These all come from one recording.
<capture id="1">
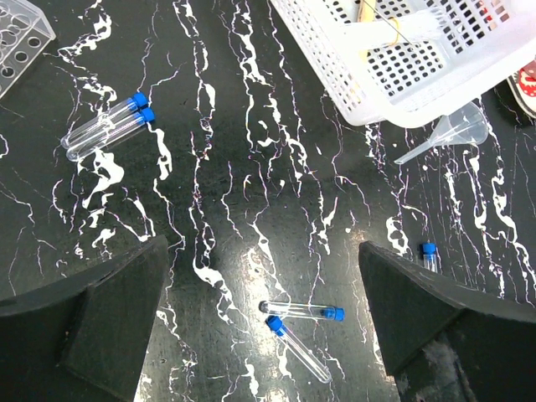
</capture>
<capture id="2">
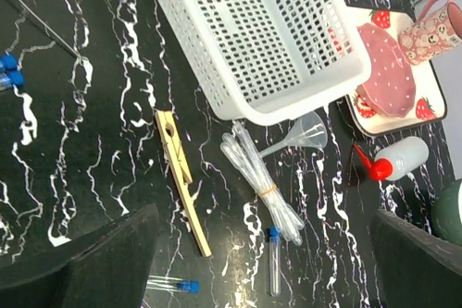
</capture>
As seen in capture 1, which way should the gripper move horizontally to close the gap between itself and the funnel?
right
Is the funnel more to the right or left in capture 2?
right
